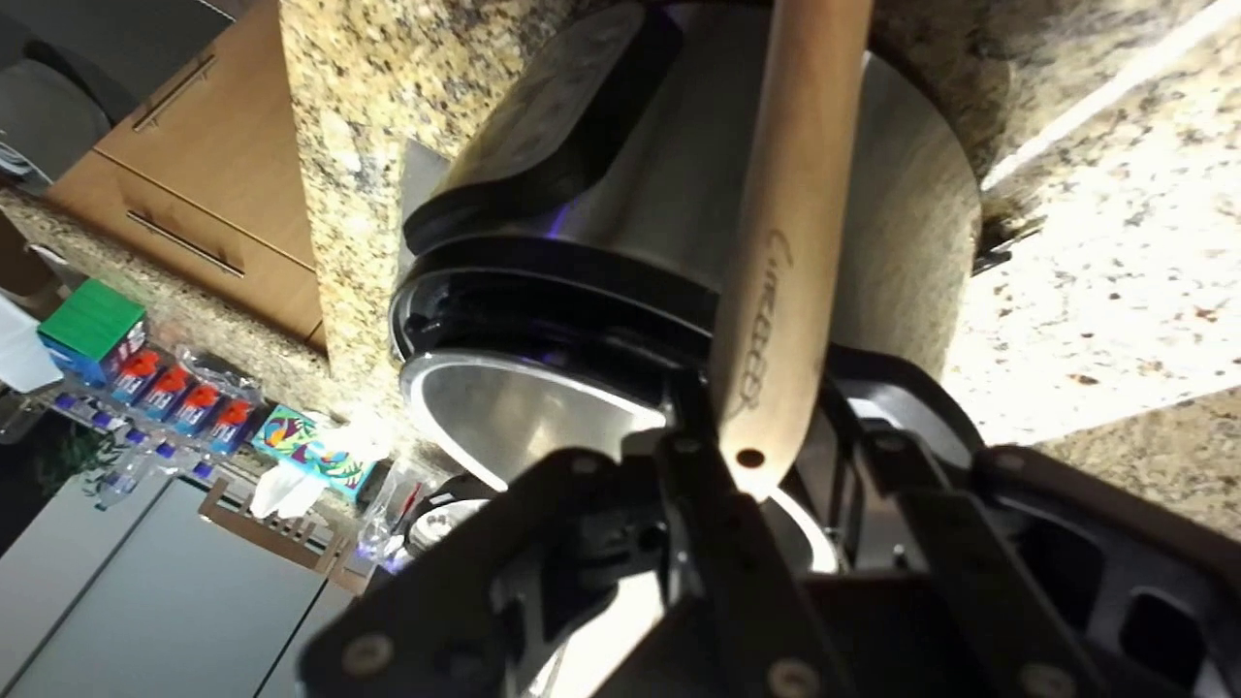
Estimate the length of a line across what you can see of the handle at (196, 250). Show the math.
Real size ≈ 21.0 cm
Opposite edges: (126, 212), (243, 276)
Size in the image = √((243 - 126)² + (276 - 212)²) = 133 px
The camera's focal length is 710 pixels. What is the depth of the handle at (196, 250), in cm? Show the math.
Distance from the camera = focal length × real size / size in the image = 710 × 21.0 / 133 = 112.1 cm
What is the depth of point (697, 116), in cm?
25.5
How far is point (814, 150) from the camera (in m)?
0.144
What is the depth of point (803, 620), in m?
0.077
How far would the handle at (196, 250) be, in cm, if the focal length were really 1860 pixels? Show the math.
Distance from the camera = focal length × real size / size in the image = 1860 × 21.0 / 133 = 293.7 cm
